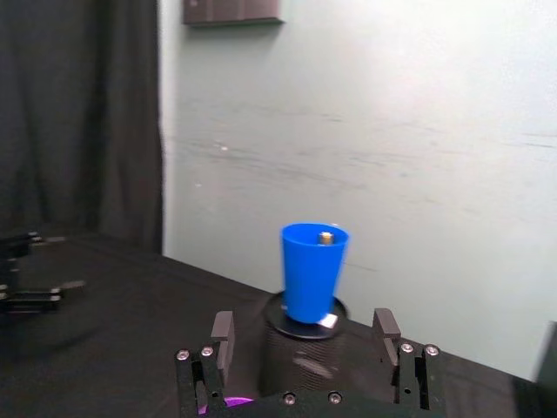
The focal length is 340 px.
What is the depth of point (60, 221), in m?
0.801
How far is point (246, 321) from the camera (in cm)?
48.1
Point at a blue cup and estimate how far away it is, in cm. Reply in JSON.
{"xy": [312, 263], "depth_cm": 29.1}
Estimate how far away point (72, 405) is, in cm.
32.6
